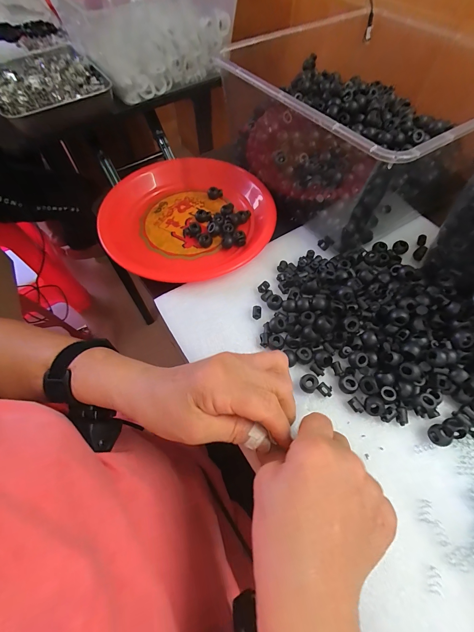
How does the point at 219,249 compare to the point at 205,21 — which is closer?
the point at 219,249

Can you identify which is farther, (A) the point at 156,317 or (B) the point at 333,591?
(A) the point at 156,317

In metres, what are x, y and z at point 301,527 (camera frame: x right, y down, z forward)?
(0.036, 0.116, 0.158)

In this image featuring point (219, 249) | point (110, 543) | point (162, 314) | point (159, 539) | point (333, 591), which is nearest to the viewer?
point (333, 591)

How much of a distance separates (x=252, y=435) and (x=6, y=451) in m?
0.17

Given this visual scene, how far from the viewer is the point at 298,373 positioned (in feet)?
0.95

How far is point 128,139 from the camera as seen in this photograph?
648 millimetres

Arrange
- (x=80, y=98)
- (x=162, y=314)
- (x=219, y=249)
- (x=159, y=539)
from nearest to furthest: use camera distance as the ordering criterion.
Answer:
(x=159, y=539) → (x=162, y=314) → (x=219, y=249) → (x=80, y=98)

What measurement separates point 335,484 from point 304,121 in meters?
0.40

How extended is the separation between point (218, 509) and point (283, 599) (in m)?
0.23

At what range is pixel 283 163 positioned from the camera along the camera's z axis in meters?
0.37

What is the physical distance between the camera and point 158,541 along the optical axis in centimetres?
23.3

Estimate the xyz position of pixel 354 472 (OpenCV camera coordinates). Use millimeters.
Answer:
(72, 96, 176)

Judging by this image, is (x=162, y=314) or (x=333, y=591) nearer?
(x=333, y=591)

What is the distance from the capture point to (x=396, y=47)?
0.52 m

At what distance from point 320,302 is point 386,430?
0.14 meters

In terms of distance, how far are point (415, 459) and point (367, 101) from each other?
0.41 m

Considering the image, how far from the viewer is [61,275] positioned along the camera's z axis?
1047 millimetres

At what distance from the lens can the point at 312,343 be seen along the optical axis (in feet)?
0.97

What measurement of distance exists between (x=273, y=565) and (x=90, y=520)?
0.13m

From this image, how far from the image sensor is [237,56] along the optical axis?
387mm

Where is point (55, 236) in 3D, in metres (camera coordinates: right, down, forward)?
(-0.678, -0.297, 1.074)

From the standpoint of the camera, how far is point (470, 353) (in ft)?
0.90
